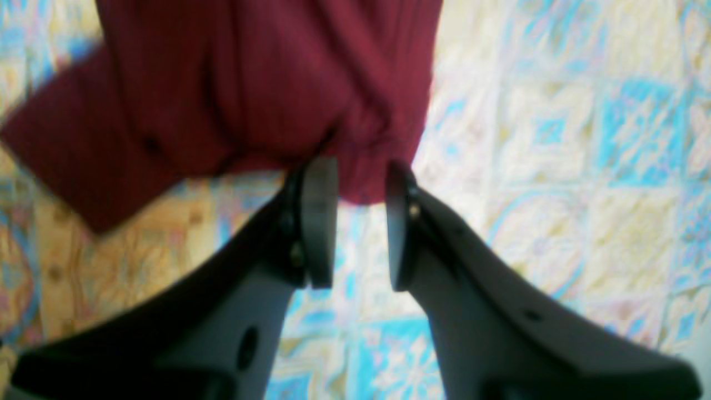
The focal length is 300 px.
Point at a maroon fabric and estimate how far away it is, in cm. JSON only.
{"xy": [223, 86], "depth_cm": 15.7}
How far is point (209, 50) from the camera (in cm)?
15.5
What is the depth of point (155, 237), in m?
0.172
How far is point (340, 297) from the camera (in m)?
0.199
